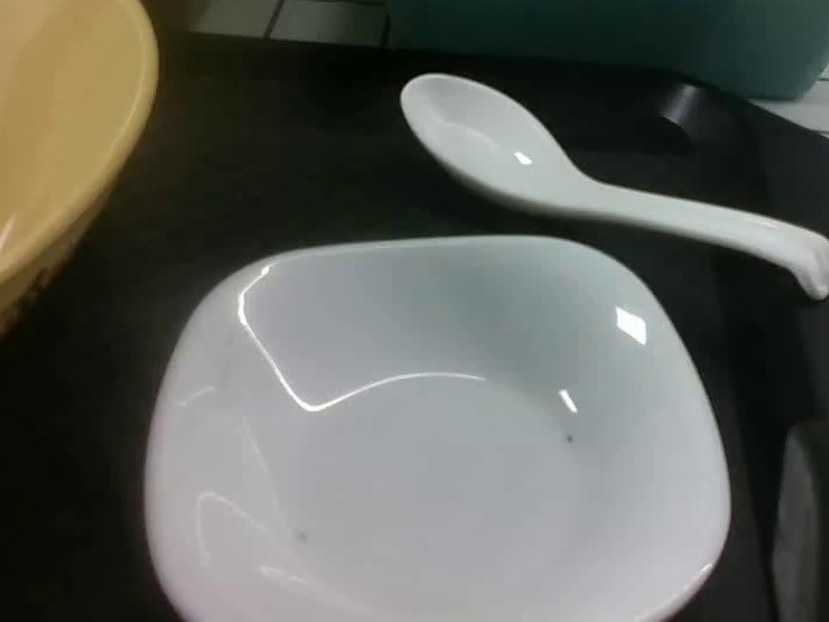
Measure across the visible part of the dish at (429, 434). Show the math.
Real size ≈ 13.3 cm
Edge pixels: (150, 428), (717, 428)
Size in pixels = 717 − 150 = 567 px
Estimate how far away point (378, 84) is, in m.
0.409
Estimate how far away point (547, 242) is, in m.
0.300
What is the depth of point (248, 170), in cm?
36.7
